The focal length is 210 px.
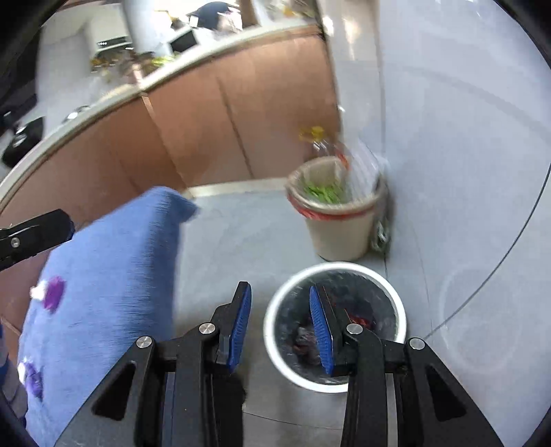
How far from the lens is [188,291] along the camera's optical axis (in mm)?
769

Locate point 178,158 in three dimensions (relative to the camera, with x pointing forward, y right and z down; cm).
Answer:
(103.5, -56.5, -42.4)

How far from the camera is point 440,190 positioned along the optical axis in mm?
240

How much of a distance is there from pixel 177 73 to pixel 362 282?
106.9 cm

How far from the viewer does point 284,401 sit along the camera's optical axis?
439 millimetres

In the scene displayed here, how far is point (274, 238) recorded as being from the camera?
87.5 cm

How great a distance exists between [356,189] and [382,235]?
15.3cm

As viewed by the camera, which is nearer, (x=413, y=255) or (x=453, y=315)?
(x=453, y=315)

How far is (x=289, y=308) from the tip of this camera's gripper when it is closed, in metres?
0.290

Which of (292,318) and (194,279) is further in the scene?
(194,279)

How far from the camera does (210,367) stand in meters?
0.062

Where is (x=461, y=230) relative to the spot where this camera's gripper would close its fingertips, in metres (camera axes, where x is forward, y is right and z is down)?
(0.056, 0.214, -0.042)

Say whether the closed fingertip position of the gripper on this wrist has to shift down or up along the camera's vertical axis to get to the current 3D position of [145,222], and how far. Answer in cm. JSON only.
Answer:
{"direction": "up", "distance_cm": 5.7}

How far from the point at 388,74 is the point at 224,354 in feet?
2.050

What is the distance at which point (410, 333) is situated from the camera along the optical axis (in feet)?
1.099

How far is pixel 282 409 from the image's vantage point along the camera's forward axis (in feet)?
1.382

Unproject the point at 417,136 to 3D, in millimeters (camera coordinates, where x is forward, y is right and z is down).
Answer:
(300, 251, -179)

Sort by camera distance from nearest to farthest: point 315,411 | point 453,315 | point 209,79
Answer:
point 453,315
point 315,411
point 209,79

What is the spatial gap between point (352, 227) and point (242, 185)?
0.716 metres

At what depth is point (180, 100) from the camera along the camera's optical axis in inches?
30.57

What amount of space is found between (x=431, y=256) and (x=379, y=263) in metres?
0.412

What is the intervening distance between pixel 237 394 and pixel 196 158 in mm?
1065

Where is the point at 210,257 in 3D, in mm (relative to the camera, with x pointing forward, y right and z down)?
(875, -298, 98)

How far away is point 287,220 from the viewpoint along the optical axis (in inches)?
36.58

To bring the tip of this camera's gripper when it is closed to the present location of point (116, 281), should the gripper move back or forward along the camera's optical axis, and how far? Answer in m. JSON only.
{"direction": "forward", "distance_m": 0.097}

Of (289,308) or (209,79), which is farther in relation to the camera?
(209,79)

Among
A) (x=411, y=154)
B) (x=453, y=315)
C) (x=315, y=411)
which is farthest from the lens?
(x=315, y=411)
